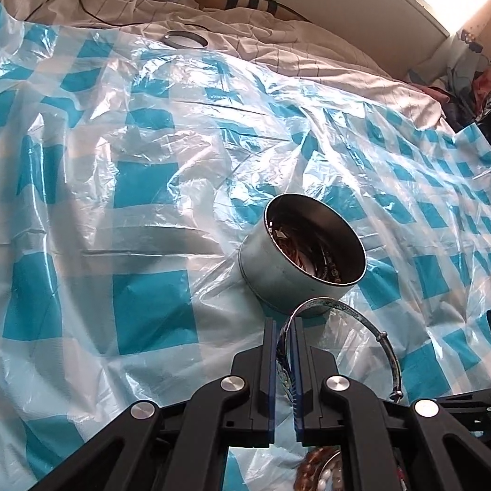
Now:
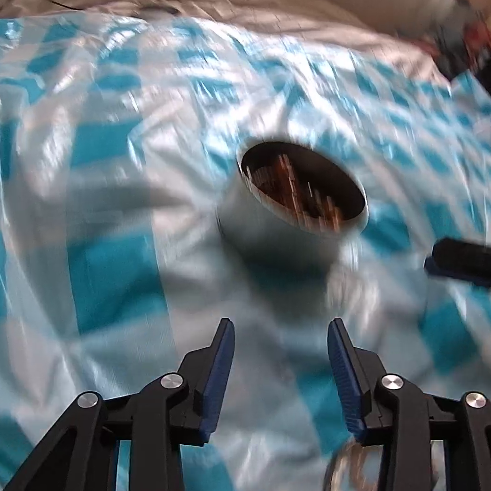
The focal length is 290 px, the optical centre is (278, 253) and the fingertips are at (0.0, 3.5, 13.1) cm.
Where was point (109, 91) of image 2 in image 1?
[146, 128]
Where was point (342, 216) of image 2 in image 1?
[343, 268]
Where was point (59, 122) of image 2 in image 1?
[102, 156]
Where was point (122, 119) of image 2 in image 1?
[159, 159]
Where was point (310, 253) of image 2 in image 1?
[315, 299]
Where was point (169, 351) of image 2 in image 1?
[200, 376]
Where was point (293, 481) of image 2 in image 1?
[287, 479]
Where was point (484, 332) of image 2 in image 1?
[458, 371]
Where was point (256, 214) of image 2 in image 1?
[274, 264]
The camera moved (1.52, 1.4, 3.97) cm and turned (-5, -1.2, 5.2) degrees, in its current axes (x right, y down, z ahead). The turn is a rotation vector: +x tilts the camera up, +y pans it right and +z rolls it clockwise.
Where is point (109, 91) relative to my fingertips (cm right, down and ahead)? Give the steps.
In image 1: (146, 128)
Lens distortion: too large to triangulate
Estimated depth ≈ 20.4 cm
Right of the camera ≈ -15.6 cm
Down from the camera ≈ -15.0 cm
Offset = (right, down, depth) - fingertips = (-15.6, -15.0, 20.4) - (0.0, 3.5, 13.1) = (-15.6, -18.5, 7.3) cm
Between the fingers? no
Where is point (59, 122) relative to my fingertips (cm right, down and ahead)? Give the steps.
In image 1: (102, 156)
Lens distortion: too large to triangulate
Estimated depth ≈ 16.3 cm
Right of the camera ≈ -17.3 cm
Down from the camera ≈ -10.4 cm
Offset = (right, down, depth) - fingertips = (-17.3, -10.4, 16.3) - (0.0, 3.5, 13.1) = (-17.3, -13.9, 3.2) cm
Between the fingers? no
